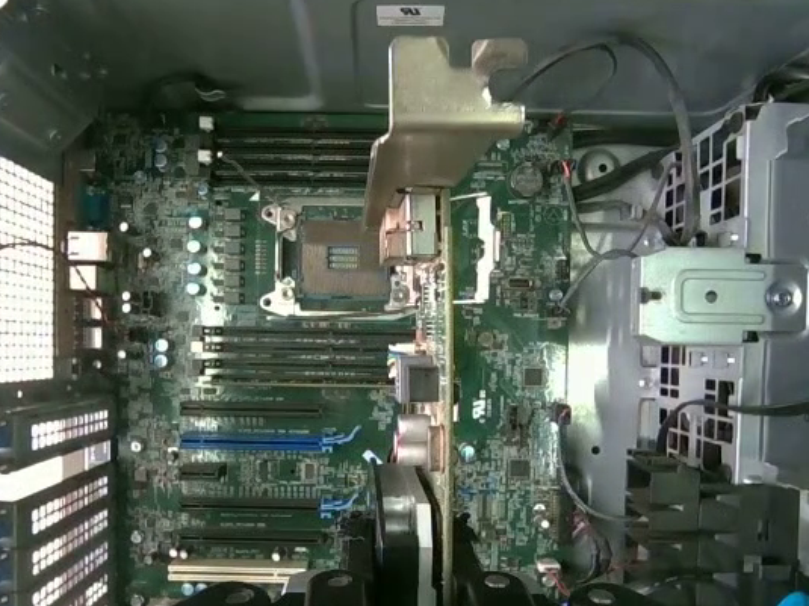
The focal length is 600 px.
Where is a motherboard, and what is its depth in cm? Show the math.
Location: (288, 349)
Edges: (117, 363), (564, 345)
Span in the image = √((564 − 117)² + (363 − 345)²) = 447 px
Actual span ≈ 28.5 cm
Depth = focal length × actual span ÷ span in the image = 600 × 28.5 ÷ 447 = 38.3 cm
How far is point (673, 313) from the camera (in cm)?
29.8
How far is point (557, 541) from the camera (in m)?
0.380
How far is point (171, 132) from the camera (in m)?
0.374
